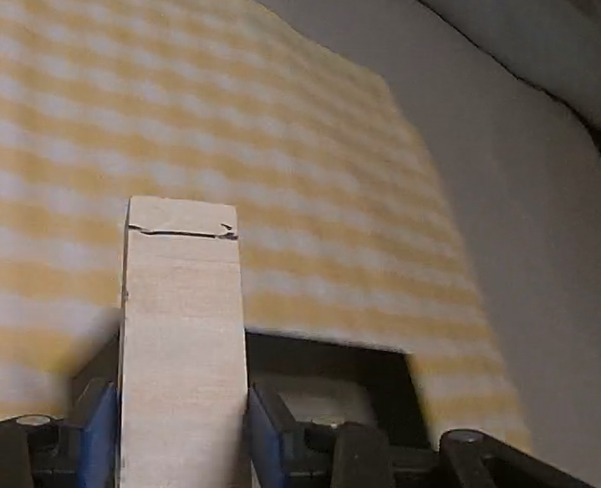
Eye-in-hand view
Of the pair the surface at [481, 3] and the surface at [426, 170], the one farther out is the surface at [481, 3].
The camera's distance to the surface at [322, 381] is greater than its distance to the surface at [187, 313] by 0.219 metres.
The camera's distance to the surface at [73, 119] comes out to 0.385 metres.
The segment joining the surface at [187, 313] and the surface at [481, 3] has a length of 1.235 metres.
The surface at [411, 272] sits 0.575 metres from the camera.
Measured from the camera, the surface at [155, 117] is 0.441 metres away.
